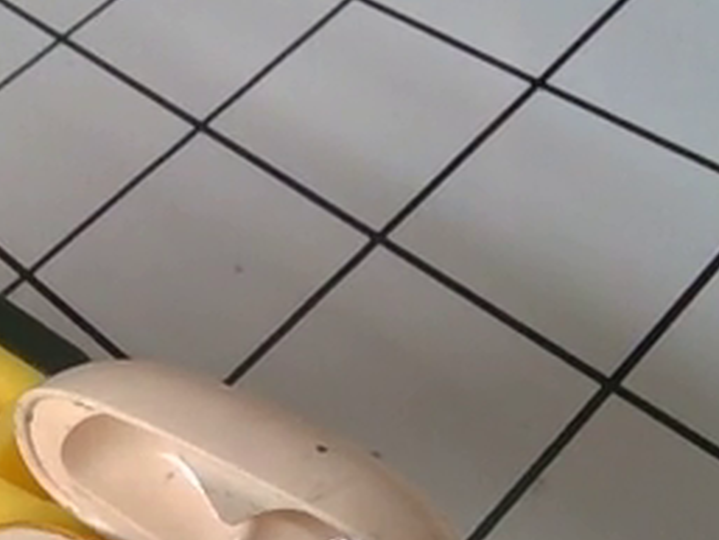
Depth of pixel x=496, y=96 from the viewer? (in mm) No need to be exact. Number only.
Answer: 467
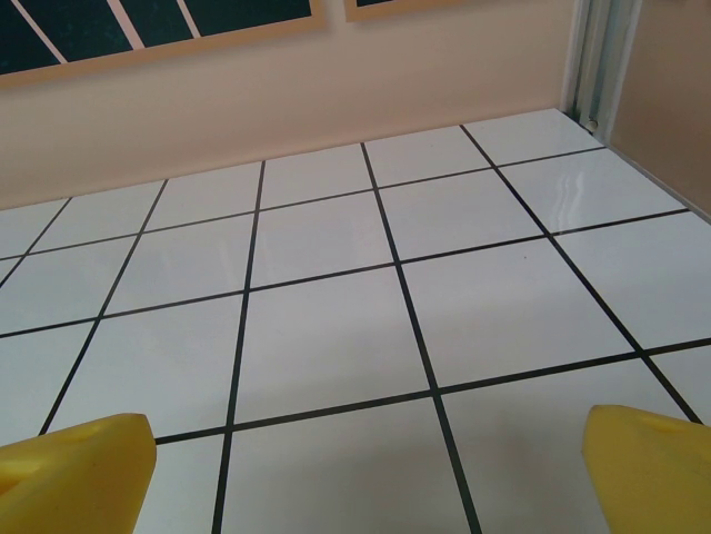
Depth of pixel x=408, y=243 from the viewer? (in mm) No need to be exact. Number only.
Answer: 301
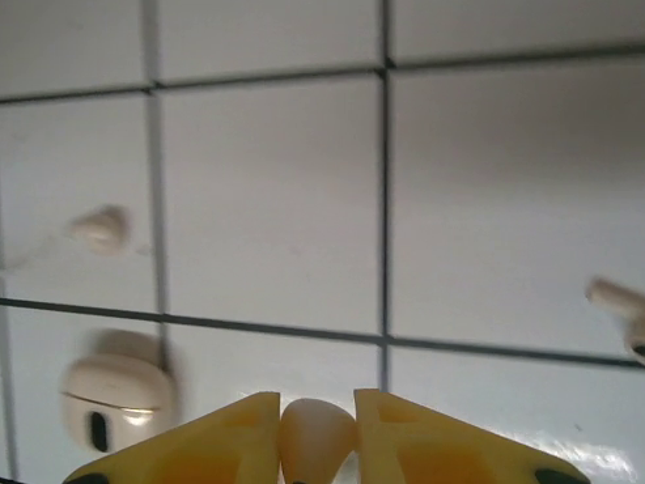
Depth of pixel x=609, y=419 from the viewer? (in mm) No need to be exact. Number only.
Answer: 176
